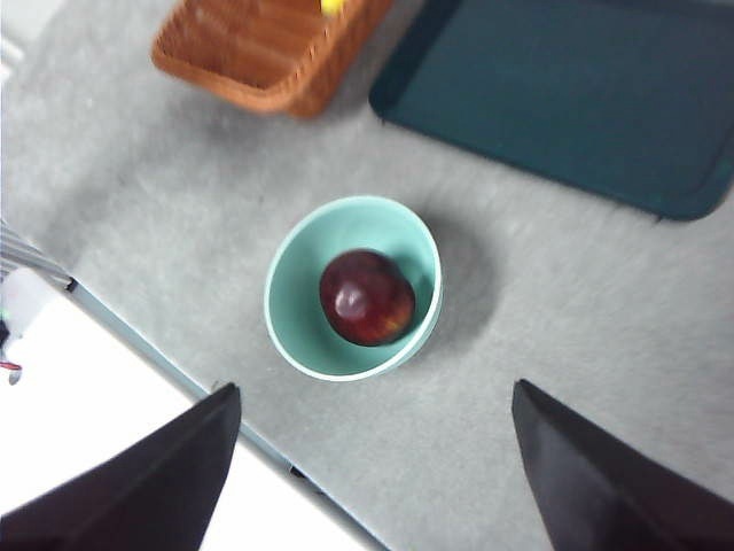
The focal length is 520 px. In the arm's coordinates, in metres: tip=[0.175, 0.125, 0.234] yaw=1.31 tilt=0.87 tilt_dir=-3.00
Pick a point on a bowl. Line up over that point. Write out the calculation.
Bowl: at (301, 333)
Where the gripper would land: (525, 461)
Offset right in the picture ≈ -0.135 m
Offset up in the picture ≈ 0.081 m
Picture right, in the arm's axes = (cos(yaw), sin(yaw)) = (cos(1.31), sin(1.31)) = (0.258, 0.966)
Picture up, in the arm's axes = (-sin(yaw), cos(yaw)) = (-0.966, 0.258)
Move = offset right × picture right + offset up × picture up = -0.135 × (0.258, 0.966) + 0.081 × (-0.966, 0.258) = (-0.113, -0.110) m
New position = tip + move = (0.175, 0.125) + (-0.113, -0.110) = (0.062, 0.015) m
Distance to move = √((-0.113)² + (-0.110)²) = 0.158 m
Lined up before the move (within 0.02 m)? 0.158 ≥ 0.02, so no
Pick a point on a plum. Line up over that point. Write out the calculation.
Plum: at (365, 296)
Where the gripper would land: (525, 461)
Offset right in the picture ≈ -0.076 m
Offset up in the picture ≈ 0.090 m
Picture right, in the arm's axes = (cos(yaw), sin(yaw)) = (cos(1.31), sin(1.31)) = (0.258, 0.966)
Picture up, in the arm's axes = (-sin(yaw), cos(yaw)) = (-0.966, 0.258)
Move = offset right × picture right + offset up × picture up = -0.076 × (0.258, 0.966) + 0.090 × (-0.966, 0.258) = (-0.107, -0.050) m
New position = tip + move = (0.175, 0.125) + (-0.107, -0.050) = (0.068, 0.075) m
Distance to move = √((-0.107)² + (-0.050)²) = 0.118 m
Lined up before the move (within 0.02 m)? 0.118 ≥ 0.02, so no
